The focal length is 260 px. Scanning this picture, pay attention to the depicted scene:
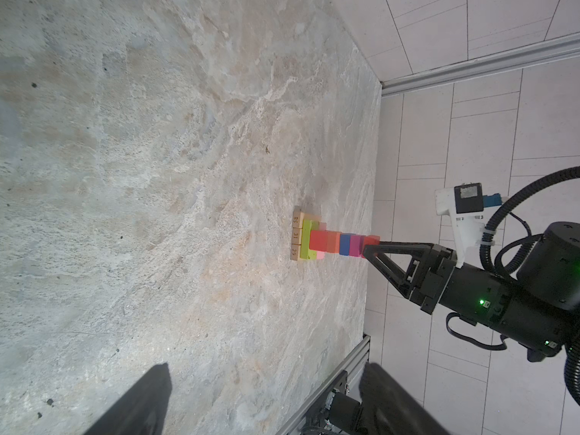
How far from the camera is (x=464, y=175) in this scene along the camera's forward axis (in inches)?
29.25

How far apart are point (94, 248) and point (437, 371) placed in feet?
2.95

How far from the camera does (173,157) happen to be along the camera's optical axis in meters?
0.24

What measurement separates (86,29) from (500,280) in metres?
0.45

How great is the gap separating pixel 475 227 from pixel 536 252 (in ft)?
0.18

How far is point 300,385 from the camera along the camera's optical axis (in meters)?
0.48

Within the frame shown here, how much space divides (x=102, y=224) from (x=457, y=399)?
3.075 feet

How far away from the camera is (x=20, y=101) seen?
14.9 cm

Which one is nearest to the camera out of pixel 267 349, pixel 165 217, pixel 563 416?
pixel 165 217

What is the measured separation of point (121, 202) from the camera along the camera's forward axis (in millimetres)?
202

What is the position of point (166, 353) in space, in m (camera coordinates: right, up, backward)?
(-0.125, -0.128, -0.241)

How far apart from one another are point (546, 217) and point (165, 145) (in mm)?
829

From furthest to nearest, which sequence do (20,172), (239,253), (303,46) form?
(303,46)
(239,253)
(20,172)

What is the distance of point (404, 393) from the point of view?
0.250ft

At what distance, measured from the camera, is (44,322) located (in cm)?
16.1

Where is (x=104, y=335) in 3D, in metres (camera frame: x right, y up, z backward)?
(-0.154, -0.091, -0.194)

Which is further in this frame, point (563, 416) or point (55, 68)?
point (563, 416)

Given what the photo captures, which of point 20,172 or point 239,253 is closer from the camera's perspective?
point 20,172

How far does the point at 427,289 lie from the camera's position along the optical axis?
1.048 feet

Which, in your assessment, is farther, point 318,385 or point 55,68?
point 318,385

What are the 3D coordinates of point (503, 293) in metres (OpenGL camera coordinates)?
(0.230, -0.078, -0.298)

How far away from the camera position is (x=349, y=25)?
0.57 metres

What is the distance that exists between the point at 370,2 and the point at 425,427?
638mm
